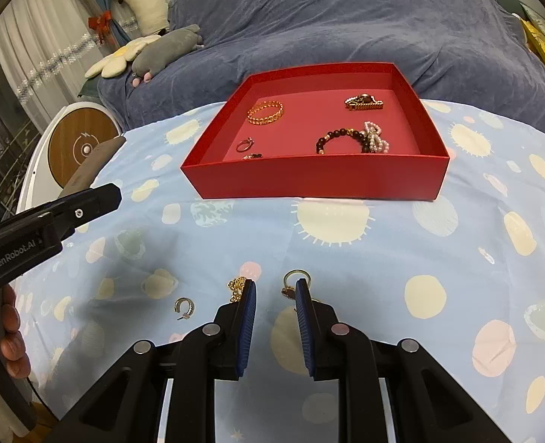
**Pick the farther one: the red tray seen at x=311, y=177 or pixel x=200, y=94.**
Pixel x=200, y=94.

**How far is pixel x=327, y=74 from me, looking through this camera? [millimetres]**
Approximately 305 mm.

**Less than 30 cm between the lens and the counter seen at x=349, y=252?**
Yes.

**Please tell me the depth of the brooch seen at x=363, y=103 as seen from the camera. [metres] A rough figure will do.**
Approximately 0.27 m.

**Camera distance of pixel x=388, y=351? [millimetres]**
Approximately 64 mm.

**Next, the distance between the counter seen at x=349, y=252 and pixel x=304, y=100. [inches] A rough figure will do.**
Approximately 10 in.

